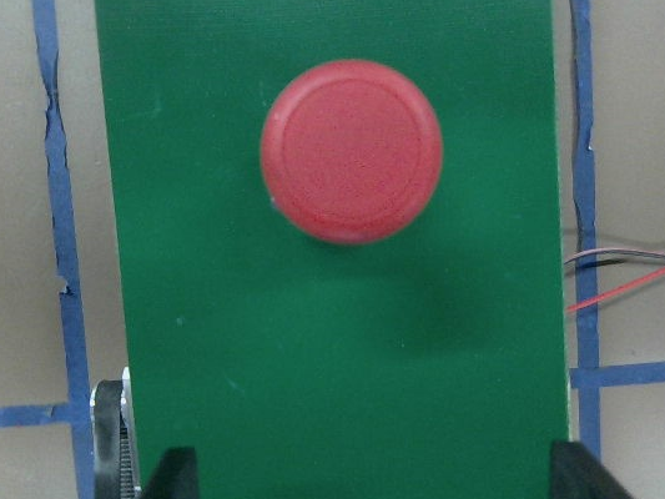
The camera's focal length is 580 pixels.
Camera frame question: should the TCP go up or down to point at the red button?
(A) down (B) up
(B) up
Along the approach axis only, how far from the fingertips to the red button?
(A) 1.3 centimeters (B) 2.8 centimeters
(A) 1.3 centimeters
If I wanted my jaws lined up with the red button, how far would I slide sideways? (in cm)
Left: 0.5 centimeters
